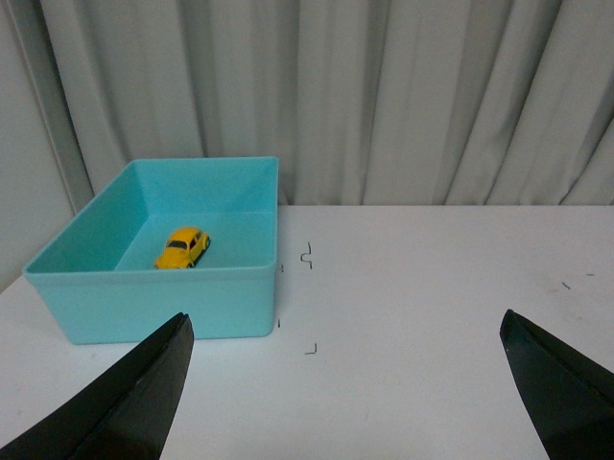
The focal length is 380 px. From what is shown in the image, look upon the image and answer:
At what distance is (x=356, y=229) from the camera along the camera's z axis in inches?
25.50

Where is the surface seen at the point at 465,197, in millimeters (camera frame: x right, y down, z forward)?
(275, -65, 660)

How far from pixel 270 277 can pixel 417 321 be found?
203 millimetres

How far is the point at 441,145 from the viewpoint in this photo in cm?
60.2

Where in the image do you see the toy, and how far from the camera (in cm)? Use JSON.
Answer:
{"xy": [183, 247], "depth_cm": 50.1}

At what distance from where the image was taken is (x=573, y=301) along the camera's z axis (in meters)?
0.500

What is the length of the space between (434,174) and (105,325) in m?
0.517

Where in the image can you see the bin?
(154, 307)

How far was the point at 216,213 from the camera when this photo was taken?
0.644 meters

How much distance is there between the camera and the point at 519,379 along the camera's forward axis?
9.2 cm

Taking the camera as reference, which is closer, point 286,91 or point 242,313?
point 242,313

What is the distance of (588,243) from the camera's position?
0.621 m

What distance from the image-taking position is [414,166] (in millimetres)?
619

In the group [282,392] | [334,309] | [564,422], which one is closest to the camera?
[564,422]

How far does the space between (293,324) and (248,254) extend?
0.472 ft

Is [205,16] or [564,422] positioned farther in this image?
[205,16]

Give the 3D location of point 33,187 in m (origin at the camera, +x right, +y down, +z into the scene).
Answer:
(-0.384, -0.068, 0.533)

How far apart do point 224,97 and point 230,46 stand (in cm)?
7.0

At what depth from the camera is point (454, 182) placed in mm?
645
